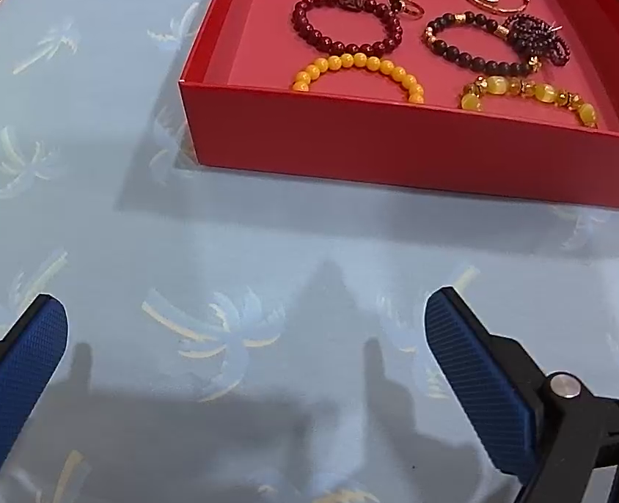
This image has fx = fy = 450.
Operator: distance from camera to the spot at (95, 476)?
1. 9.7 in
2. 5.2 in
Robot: 2
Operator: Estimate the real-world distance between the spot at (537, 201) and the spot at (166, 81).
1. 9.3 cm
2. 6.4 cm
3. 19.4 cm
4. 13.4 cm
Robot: 3
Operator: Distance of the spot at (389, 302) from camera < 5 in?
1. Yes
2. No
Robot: 2
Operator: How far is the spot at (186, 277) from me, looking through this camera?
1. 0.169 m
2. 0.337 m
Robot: 1
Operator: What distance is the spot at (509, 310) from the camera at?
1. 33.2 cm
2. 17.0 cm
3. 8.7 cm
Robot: 2
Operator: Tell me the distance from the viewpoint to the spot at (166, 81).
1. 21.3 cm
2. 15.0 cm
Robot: 1
